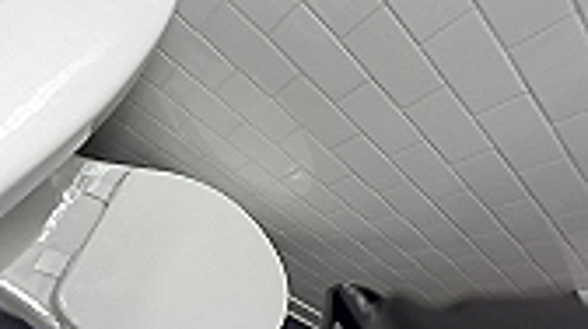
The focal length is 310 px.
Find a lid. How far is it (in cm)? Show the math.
Position in the image: (176, 267)
Edges: (85, 248), (271, 248)
Size in pixels = 271 - 85 = 186 px
True size ≈ 37.6 cm
Depth = focal length · true size / size in pixels = 310 · 37.6 / 186 = 62.7 cm
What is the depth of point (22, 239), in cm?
45.5
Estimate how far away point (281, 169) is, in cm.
66.7
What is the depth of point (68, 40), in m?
0.227
